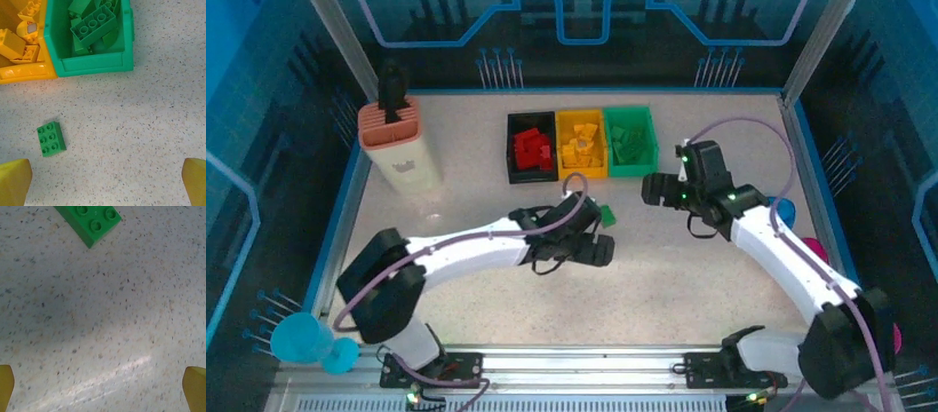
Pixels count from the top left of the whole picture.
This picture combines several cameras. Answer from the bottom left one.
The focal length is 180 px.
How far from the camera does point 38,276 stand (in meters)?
0.150

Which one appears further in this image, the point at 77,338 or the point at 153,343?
the point at 153,343

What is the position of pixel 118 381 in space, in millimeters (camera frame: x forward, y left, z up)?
(171, -14, -68)

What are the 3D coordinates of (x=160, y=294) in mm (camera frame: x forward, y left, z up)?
(183, -57, 15)

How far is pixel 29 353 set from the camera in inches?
5.87

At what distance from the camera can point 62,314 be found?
15.6 cm

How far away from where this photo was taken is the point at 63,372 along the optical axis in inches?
6.19

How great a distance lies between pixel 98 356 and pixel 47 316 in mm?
58

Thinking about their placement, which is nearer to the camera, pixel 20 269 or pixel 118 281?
pixel 20 269

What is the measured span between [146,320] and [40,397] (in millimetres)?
117

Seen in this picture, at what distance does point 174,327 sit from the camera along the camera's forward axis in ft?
0.615

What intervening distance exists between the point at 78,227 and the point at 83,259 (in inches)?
1.04

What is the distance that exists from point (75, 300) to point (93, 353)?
0.049 meters

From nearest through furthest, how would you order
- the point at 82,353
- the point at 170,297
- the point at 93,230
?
the point at 93,230 → the point at 82,353 → the point at 170,297

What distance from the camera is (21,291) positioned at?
0.482 ft

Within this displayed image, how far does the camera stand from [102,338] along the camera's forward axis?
0.546 feet

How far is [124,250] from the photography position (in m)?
0.172
